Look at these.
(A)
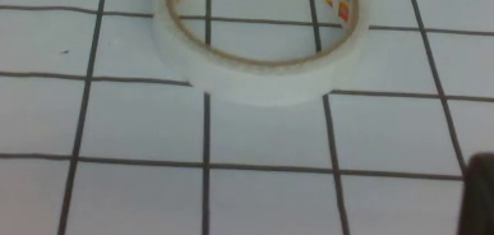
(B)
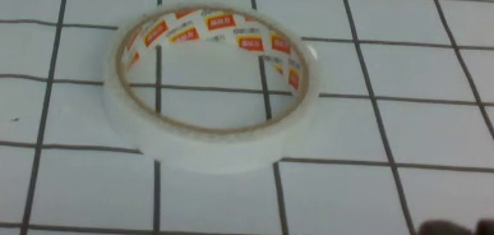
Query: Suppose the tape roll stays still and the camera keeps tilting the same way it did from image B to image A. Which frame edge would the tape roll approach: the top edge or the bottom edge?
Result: The top edge
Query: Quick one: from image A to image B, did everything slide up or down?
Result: Down
